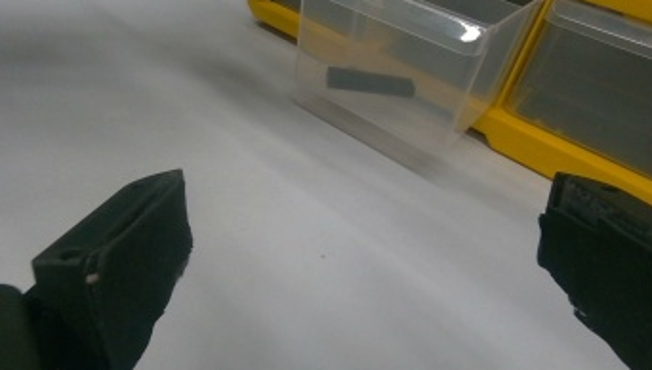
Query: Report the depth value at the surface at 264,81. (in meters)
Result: About 0.323 m.
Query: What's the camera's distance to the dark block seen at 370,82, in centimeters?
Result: Close to 24.6 cm.
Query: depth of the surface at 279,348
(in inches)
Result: 6.5 in.
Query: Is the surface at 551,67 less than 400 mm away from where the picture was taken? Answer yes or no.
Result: yes
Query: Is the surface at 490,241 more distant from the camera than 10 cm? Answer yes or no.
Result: yes
